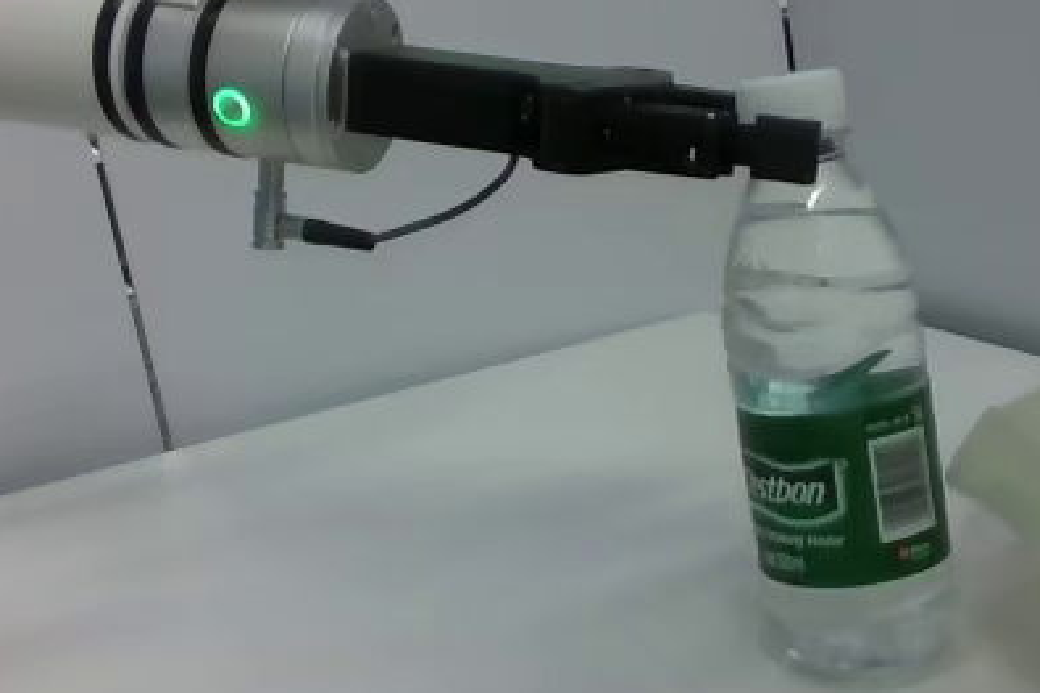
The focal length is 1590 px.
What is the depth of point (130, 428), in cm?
87.6
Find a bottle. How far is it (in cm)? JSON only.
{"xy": [820, 309], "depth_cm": 44.8}
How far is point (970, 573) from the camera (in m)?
0.55
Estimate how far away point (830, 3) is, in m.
0.91
